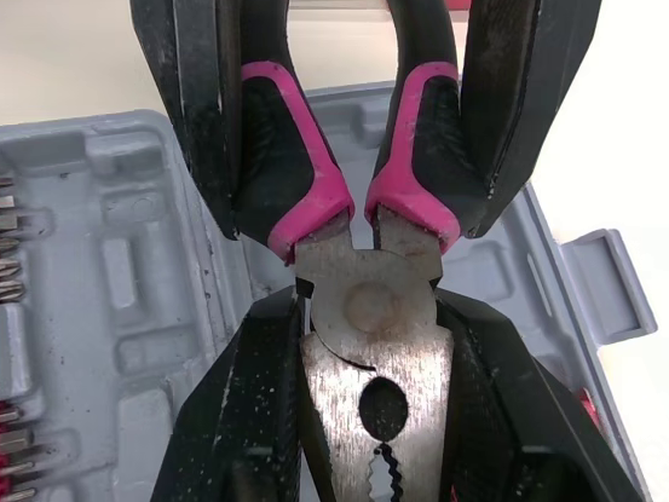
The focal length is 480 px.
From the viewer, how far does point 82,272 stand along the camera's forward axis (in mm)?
160

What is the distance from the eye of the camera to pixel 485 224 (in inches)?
3.37

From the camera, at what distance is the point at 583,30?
0.233 ft

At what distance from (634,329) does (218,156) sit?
0.157 metres

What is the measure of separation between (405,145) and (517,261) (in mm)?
124

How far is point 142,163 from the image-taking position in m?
0.169

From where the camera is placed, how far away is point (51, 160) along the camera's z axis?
0.167 metres

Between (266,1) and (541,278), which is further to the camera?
(541,278)

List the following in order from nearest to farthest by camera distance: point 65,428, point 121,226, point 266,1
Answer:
point 266,1 < point 65,428 < point 121,226

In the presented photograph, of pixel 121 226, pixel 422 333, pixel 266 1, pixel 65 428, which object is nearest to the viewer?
pixel 422 333

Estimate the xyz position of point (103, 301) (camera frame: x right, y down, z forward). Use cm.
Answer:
(-7.8, 1.7, 15.8)

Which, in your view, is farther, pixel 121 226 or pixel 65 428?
pixel 121 226

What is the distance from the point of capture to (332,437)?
0.065 meters

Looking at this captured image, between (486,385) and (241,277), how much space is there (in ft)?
0.363

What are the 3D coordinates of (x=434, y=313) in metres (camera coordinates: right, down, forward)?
(0.015, 0.010, 0.073)

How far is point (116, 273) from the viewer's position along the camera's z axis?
159 mm

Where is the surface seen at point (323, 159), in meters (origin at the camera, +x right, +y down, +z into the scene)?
(-0.002, -0.016, 0.083)

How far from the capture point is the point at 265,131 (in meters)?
0.084

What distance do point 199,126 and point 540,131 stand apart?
53 mm

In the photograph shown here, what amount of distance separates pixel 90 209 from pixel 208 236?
0.047 m

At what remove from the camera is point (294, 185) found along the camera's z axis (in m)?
0.081

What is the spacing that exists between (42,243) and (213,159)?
0.397 feet

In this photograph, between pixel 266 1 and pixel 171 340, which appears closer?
pixel 266 1
